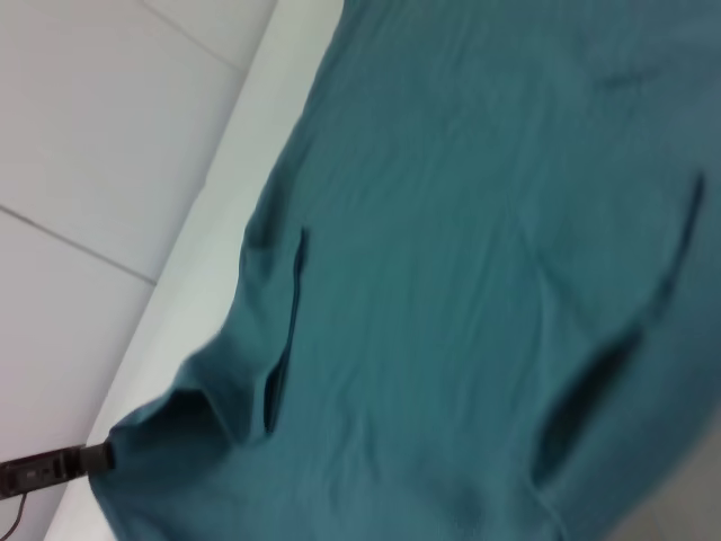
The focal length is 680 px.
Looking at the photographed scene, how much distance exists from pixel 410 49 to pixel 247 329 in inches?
10.64

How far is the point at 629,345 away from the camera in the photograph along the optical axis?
10.33 inches

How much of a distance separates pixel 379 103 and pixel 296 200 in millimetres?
119

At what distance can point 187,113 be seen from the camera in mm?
1073

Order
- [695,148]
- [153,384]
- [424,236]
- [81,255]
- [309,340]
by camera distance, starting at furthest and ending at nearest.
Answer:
[81,255] > [153,384] > [309,340] > [424,236] > [695,148]

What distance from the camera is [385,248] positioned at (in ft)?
1.46

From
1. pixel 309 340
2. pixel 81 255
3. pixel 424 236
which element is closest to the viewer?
pixel 424 236

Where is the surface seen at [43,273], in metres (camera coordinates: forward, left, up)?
(0.918, 0.430, 0.000)

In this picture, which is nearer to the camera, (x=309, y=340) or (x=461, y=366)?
(x=461, y=366)

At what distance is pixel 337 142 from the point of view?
23.99 inches

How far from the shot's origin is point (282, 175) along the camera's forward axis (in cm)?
66.3

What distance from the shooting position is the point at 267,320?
54.8 cm

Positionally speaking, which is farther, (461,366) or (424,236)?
(424,236)

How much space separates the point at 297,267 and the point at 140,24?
68.0cm

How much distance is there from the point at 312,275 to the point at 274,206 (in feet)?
0.49

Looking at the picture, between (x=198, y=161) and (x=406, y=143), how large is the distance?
0.65 m

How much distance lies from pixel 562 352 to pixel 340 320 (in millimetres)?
196

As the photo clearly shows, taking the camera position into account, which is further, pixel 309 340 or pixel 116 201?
pixel 116 201

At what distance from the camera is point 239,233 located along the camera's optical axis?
0.76 metres

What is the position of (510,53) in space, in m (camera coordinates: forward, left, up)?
(0.428, -0.090, 0.137)

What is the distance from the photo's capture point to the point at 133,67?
1.03m

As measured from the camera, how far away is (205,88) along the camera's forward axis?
43.20 inches

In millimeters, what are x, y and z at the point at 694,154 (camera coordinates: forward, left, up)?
(276, -131, 47)
